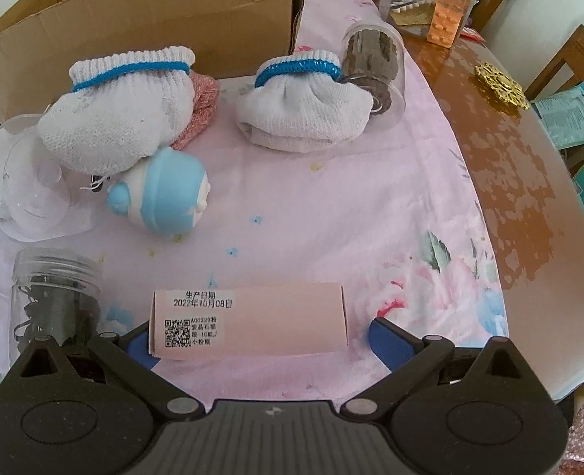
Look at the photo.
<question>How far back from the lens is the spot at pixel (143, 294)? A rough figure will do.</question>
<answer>0.15 meters</answer>
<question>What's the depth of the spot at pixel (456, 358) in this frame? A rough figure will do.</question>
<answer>0.08 meters</answer>
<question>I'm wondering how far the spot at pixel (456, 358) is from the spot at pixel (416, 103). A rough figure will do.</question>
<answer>0.22 meters</answer>
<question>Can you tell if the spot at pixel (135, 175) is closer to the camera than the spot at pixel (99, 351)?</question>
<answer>no</answer>
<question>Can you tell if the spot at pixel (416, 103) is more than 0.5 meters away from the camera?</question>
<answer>no</answer>
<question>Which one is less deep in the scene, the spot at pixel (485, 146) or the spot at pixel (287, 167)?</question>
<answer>the spot at pixel (287, 167)</answer>
